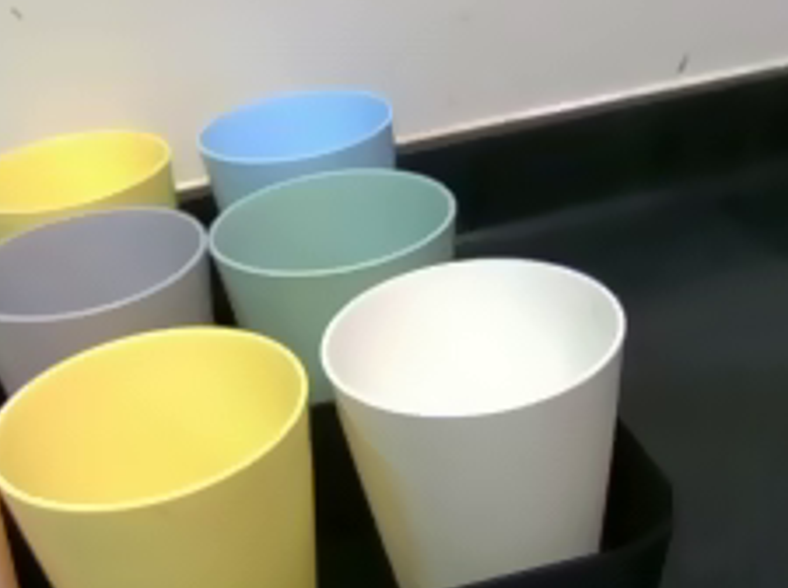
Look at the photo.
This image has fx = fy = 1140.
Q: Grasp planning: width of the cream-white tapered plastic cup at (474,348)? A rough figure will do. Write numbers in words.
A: six centimetres
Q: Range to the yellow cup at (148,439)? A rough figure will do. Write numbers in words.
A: twenty-nine centimetres
